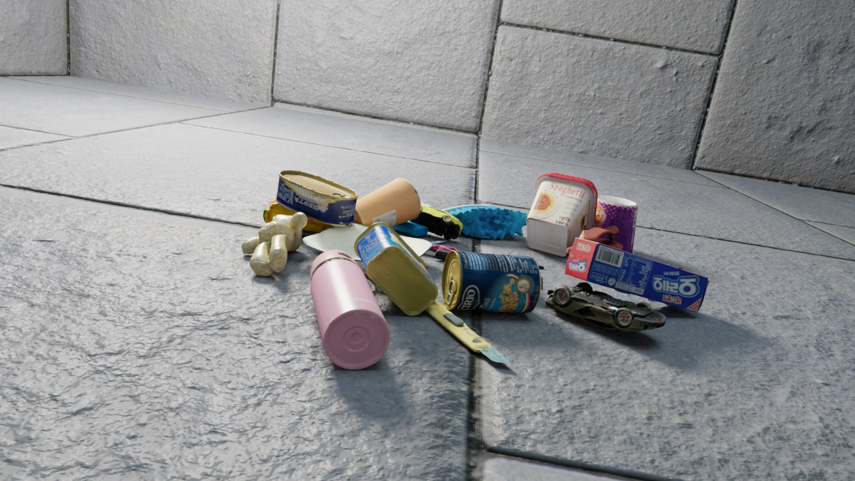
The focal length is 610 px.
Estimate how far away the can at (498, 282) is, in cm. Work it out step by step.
Edges: (442, 280), (542, 284)
Physical size across the line of sight ≈ 12.9 cm
Size in the image = √((542 - 442)² + (284 - 280)²) = 100 px
Distance = focal length × physical size / size in the image = 610 × 12.9 / 100 = 78.7 cm
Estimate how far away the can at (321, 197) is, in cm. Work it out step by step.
Edges: (278, 183), (354, 212)
Physical size across the line of sight ≈ 13.1 cm
Size in the image = √((354 - 278)² + (212 - 183)²) = 81 px
Distance = focal length × physical size / size in the image = 610 × 13.1 / 81 = 98.7 cm
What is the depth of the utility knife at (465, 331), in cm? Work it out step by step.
Edges: (432, 303), (507, 366)
Physical size across the line of sight ≈ 11.5 cm
Size in the image = √((507 - 432)² + (366 - 303)²) = 98 px
Distance = focal length × physical size / size in the image = 610 × 11.5 / 98 = 71.6 cm
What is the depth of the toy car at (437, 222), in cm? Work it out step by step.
Edges: (419, 212), (460, 232)
Physical size across the line of sight ≈ 8.1 cm
Size in the image = √((460 - 419)² + (232 - 212)²) = 46 px
Distance = focal length × physical size / size in the image = 610 × 8.1 / 46 = 107.4 cm
